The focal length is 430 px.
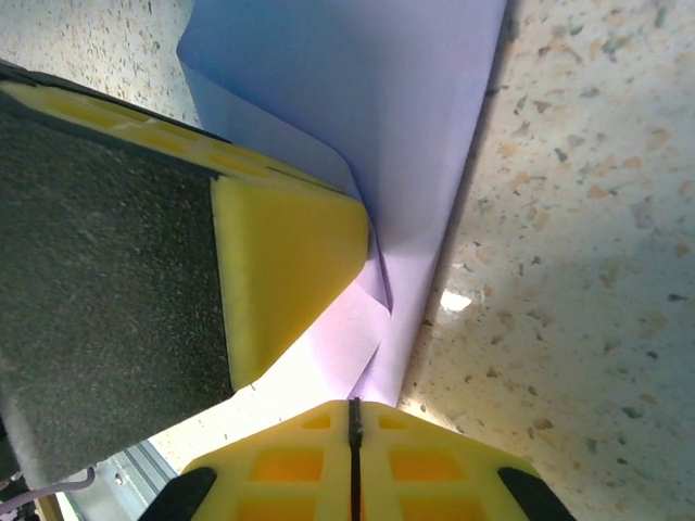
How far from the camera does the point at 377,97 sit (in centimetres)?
8.7

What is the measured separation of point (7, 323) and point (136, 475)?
1.079 ft

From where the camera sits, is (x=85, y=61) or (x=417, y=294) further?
(x=85, y=61)

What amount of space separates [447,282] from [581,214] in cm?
2.9

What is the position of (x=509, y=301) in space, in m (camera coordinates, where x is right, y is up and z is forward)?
(0.030, -0.007, 0.078)

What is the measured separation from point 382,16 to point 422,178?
0.03 m

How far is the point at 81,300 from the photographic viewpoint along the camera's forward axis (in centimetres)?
5.5

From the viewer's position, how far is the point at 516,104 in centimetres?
6.9

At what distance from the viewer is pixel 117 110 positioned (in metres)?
0.08

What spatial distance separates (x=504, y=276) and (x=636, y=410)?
0.097 feet

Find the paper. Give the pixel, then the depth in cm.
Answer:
[412,131], 8.4 cm

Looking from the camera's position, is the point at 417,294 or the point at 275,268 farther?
the point at 417,294

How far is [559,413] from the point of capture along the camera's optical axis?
77 millimetres

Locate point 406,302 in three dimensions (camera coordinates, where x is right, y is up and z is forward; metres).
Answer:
(0.013, -0.008, 0.096)

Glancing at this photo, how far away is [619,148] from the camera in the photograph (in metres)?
0.06

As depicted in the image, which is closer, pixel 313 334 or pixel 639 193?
pixel 639 193

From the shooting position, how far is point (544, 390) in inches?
3.06

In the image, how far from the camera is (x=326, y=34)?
0.09m
